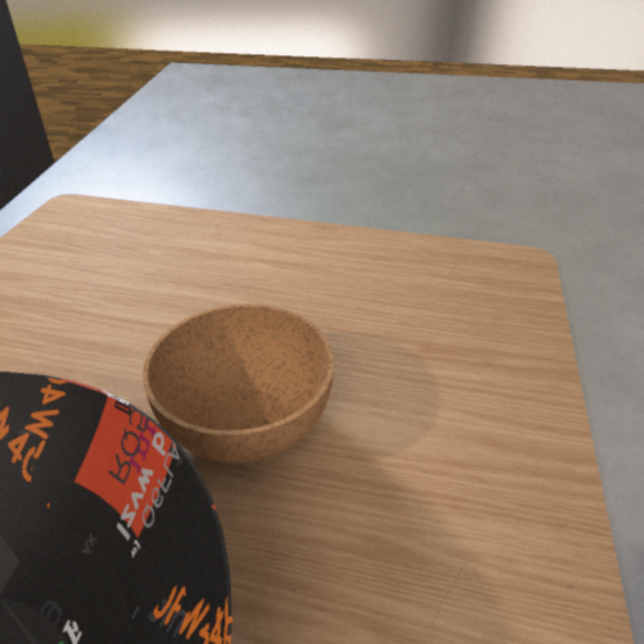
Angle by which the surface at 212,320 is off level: 87 deg
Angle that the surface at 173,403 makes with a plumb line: 35 deg
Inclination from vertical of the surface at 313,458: 90 deg
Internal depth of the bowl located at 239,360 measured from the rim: 43 mm
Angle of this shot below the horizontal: 39 deg
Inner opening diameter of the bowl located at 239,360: 88 mm
